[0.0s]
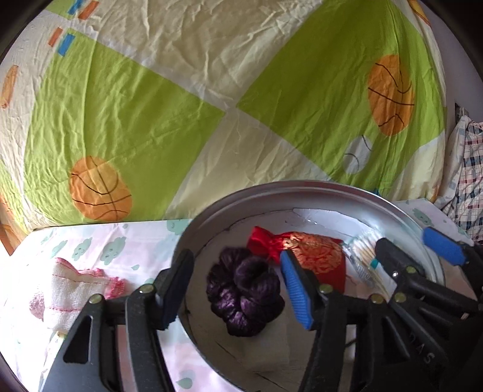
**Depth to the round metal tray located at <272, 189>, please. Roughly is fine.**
about 26 cm

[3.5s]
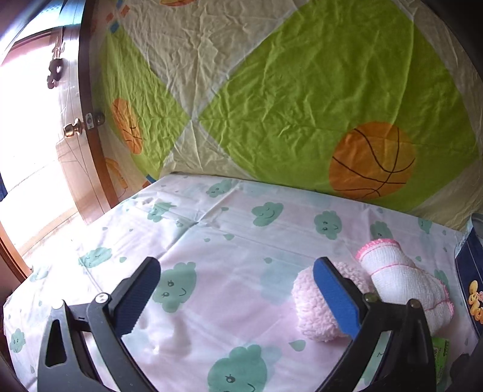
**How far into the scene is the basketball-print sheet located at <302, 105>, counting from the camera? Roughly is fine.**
about 22 cm

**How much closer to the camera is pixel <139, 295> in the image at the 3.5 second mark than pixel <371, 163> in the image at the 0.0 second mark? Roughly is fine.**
18 cm

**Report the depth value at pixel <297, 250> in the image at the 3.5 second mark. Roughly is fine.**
about 21 cm

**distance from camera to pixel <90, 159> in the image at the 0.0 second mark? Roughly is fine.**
about 22 cm

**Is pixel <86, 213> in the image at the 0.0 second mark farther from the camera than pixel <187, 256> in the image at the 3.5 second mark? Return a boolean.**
true

